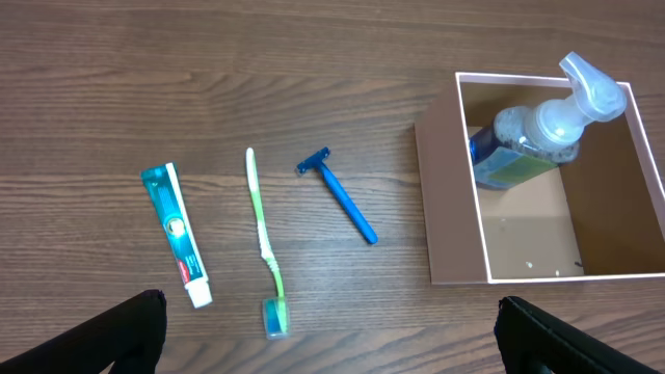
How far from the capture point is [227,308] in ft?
1.038

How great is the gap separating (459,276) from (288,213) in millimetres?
175

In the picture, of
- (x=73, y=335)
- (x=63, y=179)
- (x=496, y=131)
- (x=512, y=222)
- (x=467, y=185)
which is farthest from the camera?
(x=512, y=222)

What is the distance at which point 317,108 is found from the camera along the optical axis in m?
0.390

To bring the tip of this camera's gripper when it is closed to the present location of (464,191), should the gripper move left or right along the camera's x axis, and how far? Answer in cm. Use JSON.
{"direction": "right", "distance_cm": 11.2}

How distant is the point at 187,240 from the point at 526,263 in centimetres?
35.5

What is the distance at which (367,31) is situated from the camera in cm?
43.2

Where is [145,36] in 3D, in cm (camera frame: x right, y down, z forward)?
(-21.6, -17.4, 38.4)

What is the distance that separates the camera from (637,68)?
1.581 ft

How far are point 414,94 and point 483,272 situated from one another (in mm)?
240

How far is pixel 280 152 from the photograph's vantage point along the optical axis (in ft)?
1.207

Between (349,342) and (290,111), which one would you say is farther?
(290,111)

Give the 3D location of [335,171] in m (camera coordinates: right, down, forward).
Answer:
(0.001, -0.018, 0.371)

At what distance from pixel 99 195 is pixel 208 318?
0.161 m

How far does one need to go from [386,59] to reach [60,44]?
0.370m

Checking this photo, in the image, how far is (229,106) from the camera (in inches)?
14.74

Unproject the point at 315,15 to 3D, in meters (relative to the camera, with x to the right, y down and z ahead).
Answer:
(-0.023, -0.220, 0.428)

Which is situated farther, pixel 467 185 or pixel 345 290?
pixel 345 290

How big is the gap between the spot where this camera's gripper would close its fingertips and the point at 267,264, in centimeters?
24.9

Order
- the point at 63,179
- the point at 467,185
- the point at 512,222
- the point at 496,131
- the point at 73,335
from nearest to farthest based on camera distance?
the point at 73,335
the point at 467,185
the point at 496,131
the point at 63,179
the point at 512,222

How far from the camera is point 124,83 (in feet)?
1.196

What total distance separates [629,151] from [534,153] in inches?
4.64

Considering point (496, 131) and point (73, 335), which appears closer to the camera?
point (73, 335)

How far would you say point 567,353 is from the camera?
68 mm

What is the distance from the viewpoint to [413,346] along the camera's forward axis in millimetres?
331

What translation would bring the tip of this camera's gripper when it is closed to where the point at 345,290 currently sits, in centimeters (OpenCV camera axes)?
(1.3, 6.8, 24.1)

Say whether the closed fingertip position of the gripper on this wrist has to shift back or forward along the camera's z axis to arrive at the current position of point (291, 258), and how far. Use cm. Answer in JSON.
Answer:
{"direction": "forward", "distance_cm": 24.2}
